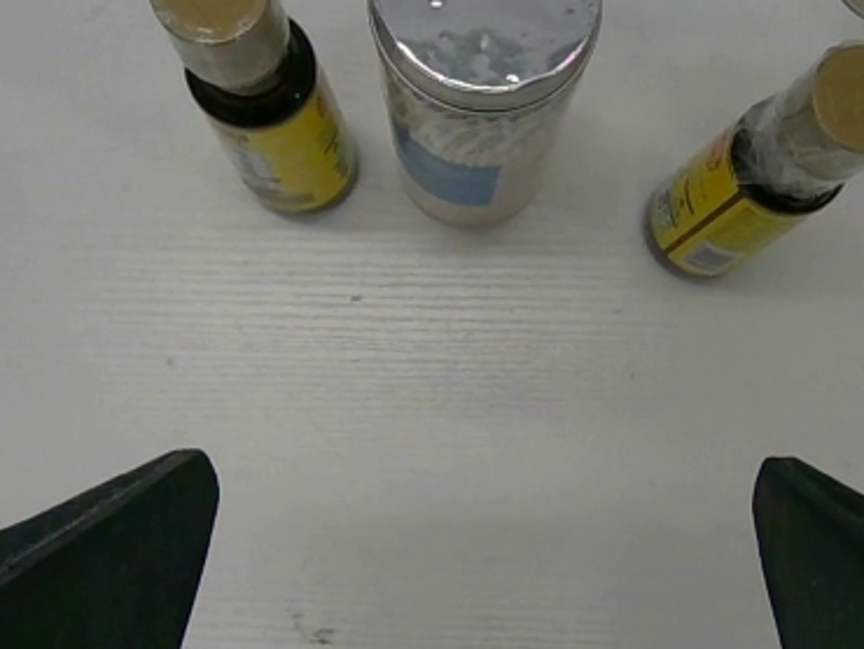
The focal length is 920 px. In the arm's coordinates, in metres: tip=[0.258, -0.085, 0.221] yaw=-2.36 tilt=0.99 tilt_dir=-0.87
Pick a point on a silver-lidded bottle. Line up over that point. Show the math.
Silver-lidded bottle: at (484, 52)
Spot straight below the gripper: (442, 465)
Gap right in the image ≈ 0.004 m
Gap up in the image ≈ 0.098 m
Image right, in the arm's axes = (cos(yaw), sin(yaw)) = (cos(-2.36), sin(-2.36)) = (-0.710, -0.704)
Image up, in the arm's axes = (-sin(yaw), cos(yaw)) = (0.704, -0.710)
Move = gap right * image right + gap up * image up = 0.004 * (-0.710, -0.704) + 0.098 * (0.704, -0.710) = (0.066, -0.072) m
Target = tip + move = (0.258, -0.085) + (0.066, -0.072) = (0.324, -0.157) m
Distance to move = sqrt(0.066^2 + (-0.072)^2) = 0.098 m
Lined up already (within 0.02 m)? 0.098 >= 0.02, so no
